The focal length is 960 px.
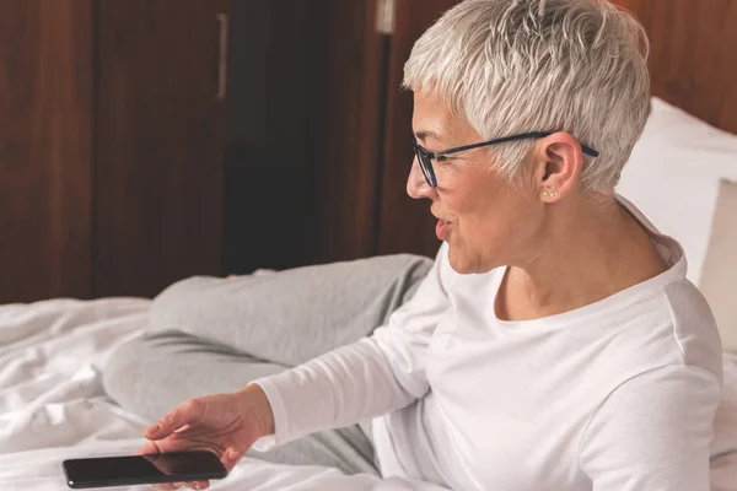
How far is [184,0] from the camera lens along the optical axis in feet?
8.79

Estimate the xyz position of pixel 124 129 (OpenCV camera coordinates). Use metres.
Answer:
(-0.68, -0.32, 2.67)

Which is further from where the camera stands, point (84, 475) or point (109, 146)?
point (109, 146)

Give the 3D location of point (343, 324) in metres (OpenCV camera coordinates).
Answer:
(-0.04, 0.13, 1.53)

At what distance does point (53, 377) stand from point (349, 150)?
4.90 feet

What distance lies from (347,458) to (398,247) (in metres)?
1.38

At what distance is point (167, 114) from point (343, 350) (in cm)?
158

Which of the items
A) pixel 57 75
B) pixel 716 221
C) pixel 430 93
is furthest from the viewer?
pixel 57 75

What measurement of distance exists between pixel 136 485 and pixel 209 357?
42cm

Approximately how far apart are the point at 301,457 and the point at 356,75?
1.62 metres

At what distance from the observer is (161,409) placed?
146 cm

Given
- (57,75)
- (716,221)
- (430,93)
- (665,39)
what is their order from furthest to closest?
(57,75) > (665,39) > (716,221) > (430,93)

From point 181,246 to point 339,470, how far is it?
1.66 metres

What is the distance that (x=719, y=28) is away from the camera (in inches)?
67.6

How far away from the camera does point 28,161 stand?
254 cm

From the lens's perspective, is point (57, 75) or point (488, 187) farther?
point (57, 75)

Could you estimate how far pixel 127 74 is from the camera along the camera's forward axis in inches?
104

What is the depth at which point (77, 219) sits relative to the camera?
2637mm

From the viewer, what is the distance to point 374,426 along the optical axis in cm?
138

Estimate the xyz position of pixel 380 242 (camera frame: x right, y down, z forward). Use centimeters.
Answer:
(3, -1, 275)

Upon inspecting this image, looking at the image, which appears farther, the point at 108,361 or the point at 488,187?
the point at 108,361

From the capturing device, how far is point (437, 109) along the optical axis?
1.00m

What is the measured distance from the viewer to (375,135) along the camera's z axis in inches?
107
